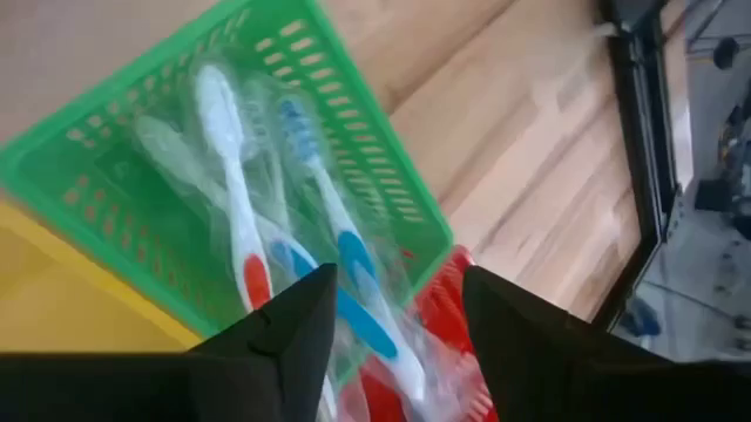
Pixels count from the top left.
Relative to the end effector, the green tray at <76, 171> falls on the left.
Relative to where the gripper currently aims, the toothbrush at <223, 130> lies 6.5 cm to the left and 3.6 cm up.
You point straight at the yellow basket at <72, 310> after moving 13.7 cm to the left and 3.7 cm down.
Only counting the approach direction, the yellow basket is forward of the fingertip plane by 3.8 cm.
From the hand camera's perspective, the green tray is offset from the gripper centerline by 2.3 cm up.
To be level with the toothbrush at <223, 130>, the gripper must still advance 4.5 cm.
